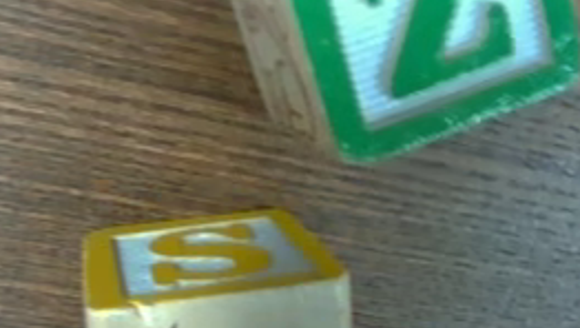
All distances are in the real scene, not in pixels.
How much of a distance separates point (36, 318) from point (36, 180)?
0.021 metres

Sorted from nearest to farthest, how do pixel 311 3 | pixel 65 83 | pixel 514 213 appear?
1. pixel 311 3
2. pixel 65 83
3. pixel 514 213

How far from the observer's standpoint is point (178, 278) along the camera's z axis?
84mm

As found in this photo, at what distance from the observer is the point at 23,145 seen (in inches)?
3.86

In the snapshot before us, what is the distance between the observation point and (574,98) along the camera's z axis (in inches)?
4.67

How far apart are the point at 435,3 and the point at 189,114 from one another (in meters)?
0.041

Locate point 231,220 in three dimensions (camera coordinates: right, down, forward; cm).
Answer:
(-0.9, 0.8, 10.3)

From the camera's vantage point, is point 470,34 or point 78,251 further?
point 78,251

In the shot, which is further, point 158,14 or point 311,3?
point 158,14

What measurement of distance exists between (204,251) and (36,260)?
2.8cm

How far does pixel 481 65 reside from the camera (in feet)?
0.260

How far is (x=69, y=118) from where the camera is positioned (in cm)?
9.9

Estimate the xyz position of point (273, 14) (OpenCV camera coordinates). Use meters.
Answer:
(-0.002, -0.017, 0.081)

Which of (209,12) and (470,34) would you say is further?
(209,12)

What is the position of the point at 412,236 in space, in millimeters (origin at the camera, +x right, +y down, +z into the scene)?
(19, 11, 116)

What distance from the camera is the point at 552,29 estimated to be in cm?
8.1

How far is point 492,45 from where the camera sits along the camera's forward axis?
7.9cm

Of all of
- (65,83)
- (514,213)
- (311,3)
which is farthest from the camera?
(514,213)

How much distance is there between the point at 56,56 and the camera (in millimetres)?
97

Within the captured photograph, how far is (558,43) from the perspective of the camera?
8.1 cm
